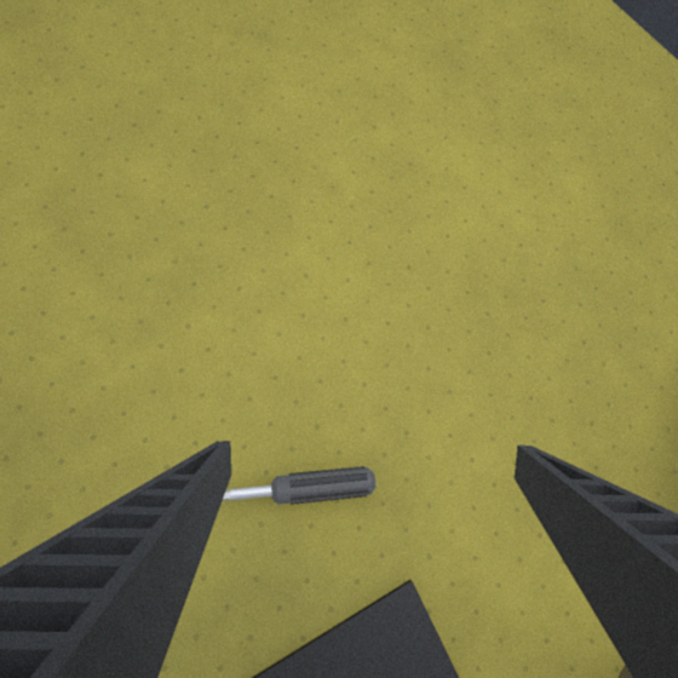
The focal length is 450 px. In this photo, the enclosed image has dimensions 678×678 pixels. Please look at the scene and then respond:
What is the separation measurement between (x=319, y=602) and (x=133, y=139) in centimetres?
30.9

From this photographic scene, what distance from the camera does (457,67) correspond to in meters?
0.362

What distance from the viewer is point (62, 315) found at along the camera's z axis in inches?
10.49

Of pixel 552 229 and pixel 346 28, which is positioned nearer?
pixel 552 229

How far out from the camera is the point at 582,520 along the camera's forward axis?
82mm

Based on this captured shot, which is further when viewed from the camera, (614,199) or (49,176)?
(614,199)

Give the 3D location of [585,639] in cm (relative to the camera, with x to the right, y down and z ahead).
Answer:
(14.0, 17.1, 25.9)

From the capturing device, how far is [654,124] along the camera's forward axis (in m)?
0.375

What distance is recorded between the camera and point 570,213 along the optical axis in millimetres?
338

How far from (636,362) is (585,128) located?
0.191 meters

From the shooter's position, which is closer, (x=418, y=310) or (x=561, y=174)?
(x=418, y=310)

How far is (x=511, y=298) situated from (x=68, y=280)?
0.284 metres

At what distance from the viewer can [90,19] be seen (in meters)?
0.325

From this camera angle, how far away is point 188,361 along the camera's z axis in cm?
27.0

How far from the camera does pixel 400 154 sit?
0.331m

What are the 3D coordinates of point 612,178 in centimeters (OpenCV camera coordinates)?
(21.2, -12.5, 35.3)

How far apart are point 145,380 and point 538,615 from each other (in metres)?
0.262
